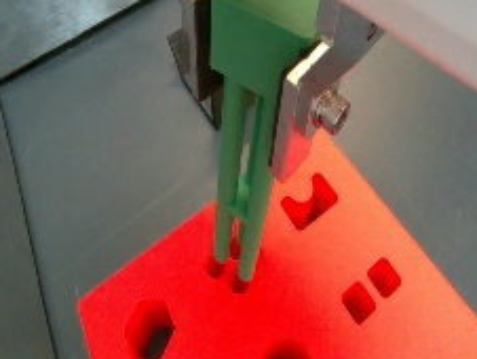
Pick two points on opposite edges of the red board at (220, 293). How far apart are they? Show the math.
Actual span ≈ 25.6 cm
Opposite edges: (93, 293), (454, 293)
Span in the image = 454 − 93 = 361 px
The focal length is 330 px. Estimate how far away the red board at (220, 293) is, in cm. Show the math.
Depth = focal length × actual span ÷ span in the image = 330 × 25.6 ÷ 361 = 23.4 cm
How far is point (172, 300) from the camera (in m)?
0.238
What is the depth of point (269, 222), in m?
0.260
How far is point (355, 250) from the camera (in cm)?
24.4
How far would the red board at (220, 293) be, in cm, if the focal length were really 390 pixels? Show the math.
Depth = focal length × actual span ÷ span in the image = 390 × 25.6 ÷ 361 = 27.7 cm
